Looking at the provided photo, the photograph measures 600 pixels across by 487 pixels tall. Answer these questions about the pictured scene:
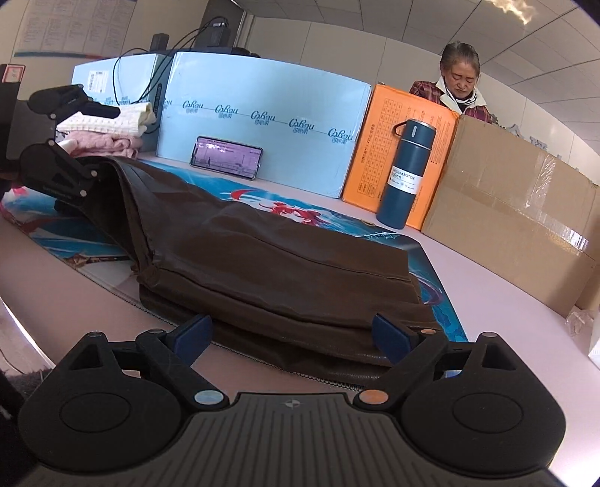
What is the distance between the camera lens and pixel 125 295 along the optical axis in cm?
18.4

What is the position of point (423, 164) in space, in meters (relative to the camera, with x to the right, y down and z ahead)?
(0.264, -0.169, 0.492)

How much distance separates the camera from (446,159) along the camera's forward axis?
1.684 feet

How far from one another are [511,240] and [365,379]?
20.16 inches

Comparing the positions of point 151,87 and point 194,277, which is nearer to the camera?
point 194,277

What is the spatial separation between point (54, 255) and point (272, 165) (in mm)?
504

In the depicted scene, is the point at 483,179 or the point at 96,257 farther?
the point at 483,179

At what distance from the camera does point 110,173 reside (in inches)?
9.32

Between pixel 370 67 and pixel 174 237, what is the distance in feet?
14.258

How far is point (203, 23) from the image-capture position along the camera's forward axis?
103.60 inches

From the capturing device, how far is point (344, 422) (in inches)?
1.92

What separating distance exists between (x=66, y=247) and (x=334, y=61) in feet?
14.437

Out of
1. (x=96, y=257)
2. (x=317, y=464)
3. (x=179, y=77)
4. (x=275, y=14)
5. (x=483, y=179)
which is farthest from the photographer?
(x=275, y=14)

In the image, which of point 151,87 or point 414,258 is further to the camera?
point 151,87

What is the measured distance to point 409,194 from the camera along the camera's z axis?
20.38 inches

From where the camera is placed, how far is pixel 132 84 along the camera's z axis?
0.586 m

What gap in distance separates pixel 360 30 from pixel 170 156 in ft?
13.851

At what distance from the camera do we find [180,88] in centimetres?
55.9

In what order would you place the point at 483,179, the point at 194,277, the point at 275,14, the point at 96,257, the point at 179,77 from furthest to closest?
the point at 275,14 → the point at 179,77 → the point at 483,179 → the point at 96,257 → the point at 194,277

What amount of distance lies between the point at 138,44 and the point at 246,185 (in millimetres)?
2827

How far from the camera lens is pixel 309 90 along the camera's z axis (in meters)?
0.542

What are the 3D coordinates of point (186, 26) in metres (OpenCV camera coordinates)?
(-1.249, -2.712, 2.412)

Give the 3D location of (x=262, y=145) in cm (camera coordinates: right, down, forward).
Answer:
(-6.2, -23.6, 60.2)
